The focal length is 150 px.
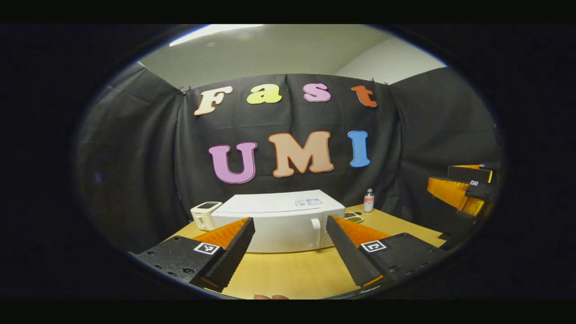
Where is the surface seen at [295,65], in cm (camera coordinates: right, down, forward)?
(7.5, -108.9, 105.3)

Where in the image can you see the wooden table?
(292, 274)

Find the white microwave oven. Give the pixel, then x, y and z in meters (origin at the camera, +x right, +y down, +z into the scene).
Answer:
(279,220), at (-0.026, 0.189, 0.401)

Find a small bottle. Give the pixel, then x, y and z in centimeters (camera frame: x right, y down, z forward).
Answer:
[368, 200], at (45.8, 23.0, 69.9)

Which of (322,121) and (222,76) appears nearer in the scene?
(322,121)

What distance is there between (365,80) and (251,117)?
884mm

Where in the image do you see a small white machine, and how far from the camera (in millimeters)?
[204, 215], 542 millimeters

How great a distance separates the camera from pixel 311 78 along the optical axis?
0.761 metres

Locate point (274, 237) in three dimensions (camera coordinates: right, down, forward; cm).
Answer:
(-4.4, 26.2, 40.4)

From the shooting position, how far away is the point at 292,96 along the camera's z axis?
75.9cm

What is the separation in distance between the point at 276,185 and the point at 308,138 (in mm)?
343

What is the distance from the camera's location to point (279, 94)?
0.753 meters

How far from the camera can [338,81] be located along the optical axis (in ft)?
2.522

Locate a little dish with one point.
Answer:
[353, 218]

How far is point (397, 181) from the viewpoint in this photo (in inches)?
27.72

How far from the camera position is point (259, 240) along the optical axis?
0.404 meters

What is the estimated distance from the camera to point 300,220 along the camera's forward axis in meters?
0.404

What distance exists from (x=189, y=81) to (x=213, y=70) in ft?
1.020

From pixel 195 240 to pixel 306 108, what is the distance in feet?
2.755

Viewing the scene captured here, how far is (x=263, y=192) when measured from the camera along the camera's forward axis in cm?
77.1

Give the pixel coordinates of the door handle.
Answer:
(316, 233)

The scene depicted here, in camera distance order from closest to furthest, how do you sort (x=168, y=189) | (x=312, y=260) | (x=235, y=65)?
(x=312, y=260) → (x=168, y=189) → (x=235, y=65)

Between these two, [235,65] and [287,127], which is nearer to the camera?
[287,127]
